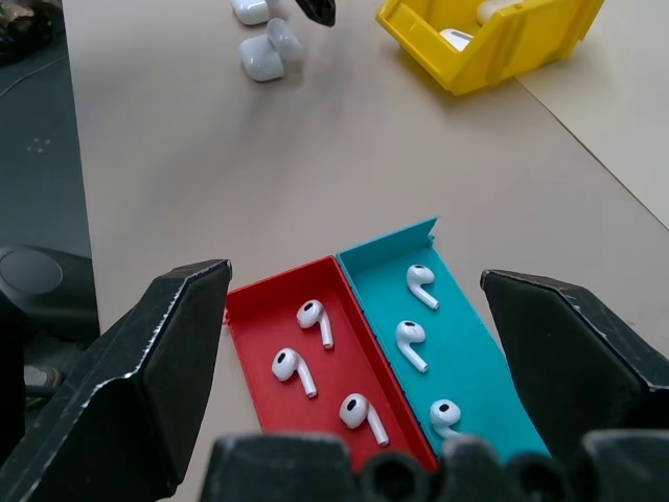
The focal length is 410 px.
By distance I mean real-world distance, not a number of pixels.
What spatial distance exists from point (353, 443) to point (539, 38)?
14.61 inches

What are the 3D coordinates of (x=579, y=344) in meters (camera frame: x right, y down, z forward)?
(0.042, 0.016, 0.070)

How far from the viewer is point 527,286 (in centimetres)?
8.6

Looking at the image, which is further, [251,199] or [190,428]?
[251,199]

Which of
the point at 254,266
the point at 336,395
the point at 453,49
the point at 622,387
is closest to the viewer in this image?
the point at 622,387

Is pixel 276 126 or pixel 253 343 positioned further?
pixel 276 126

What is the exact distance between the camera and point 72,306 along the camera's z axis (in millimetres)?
430

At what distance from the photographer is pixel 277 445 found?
4.6cm

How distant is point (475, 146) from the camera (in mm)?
347

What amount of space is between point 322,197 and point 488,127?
0.539 ft

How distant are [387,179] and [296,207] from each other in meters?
0.076

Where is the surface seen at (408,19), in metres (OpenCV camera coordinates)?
(0.073, -0.215, 0.382)

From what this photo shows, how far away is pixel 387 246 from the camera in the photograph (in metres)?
0.271

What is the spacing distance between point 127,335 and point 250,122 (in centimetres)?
33.1

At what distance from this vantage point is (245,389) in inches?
9.27

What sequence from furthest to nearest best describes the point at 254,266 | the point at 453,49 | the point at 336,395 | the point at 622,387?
1. the point at 453,49
2. the point at 254,266
3. the point at 336,395
4. the point at 622,387

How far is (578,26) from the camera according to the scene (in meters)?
0.377

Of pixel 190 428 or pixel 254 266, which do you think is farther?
pixel 254 266

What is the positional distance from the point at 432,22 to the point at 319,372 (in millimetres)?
375

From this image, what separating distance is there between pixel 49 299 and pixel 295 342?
30.9cm

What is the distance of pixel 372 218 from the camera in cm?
30.7

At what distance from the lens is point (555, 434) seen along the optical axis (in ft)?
0.248

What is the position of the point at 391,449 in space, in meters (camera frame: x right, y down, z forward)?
(0.032, 0.102, 0.212)
